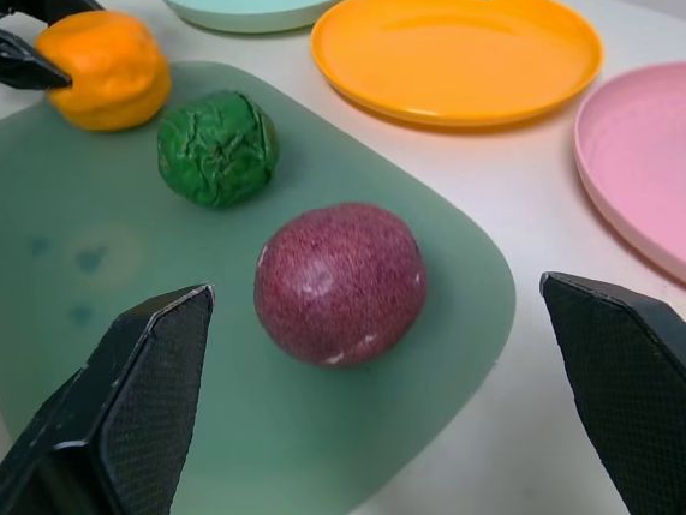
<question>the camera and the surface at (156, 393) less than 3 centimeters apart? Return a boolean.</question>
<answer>False</answer>
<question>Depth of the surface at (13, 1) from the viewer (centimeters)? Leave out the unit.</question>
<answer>30.2</answer>
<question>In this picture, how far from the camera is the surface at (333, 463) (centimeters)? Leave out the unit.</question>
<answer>16.1</answer>
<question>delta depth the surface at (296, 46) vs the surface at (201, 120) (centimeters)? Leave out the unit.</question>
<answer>15.5</answer>
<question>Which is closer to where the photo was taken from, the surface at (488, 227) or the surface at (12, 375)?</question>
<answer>surface at (12, 375)</answer>
